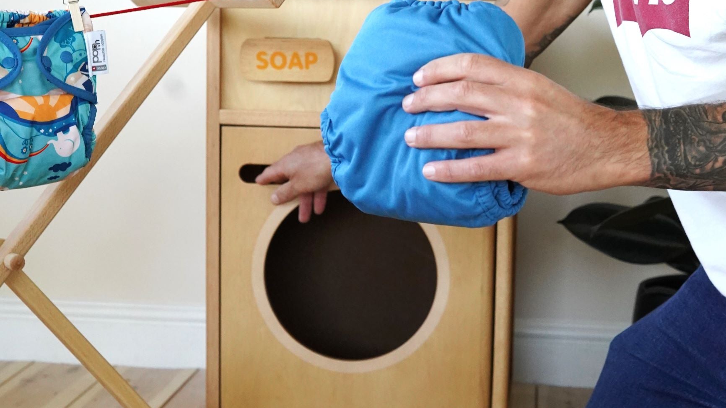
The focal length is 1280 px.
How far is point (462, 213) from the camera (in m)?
1.072
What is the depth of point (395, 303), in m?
1.618
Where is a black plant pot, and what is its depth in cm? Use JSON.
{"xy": [655, 293], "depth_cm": 158.9}
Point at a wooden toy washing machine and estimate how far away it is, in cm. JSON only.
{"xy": [341, 266], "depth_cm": 161.8}
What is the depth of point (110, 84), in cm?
177.3
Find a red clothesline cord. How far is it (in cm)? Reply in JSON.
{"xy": [176, 3], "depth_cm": 135.3}
